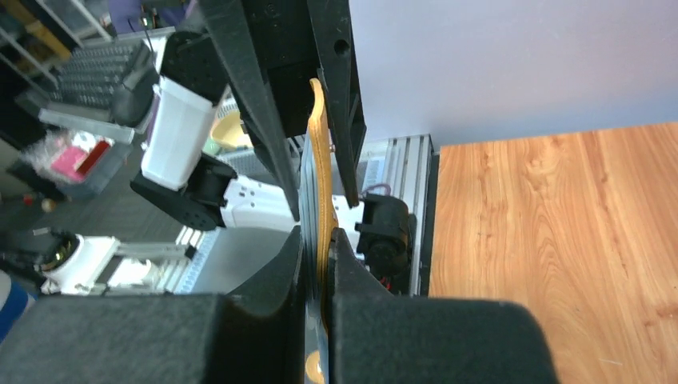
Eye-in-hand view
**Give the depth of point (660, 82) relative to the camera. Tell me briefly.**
That's 541 millimetres.

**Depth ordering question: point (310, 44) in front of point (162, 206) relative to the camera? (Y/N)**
Y.

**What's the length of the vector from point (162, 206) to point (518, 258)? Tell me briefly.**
It comes to 510 millimetres.

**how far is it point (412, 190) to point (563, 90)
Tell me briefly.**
Approximately 311 millimetres.

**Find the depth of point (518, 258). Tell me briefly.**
It's 505 millimetres away.

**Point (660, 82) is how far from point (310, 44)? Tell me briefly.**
Close to 638 millimetres.

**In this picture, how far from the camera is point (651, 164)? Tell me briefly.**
Its depth is about 520 millimetres.

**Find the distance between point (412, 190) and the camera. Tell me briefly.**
664 millimetres from the camera.

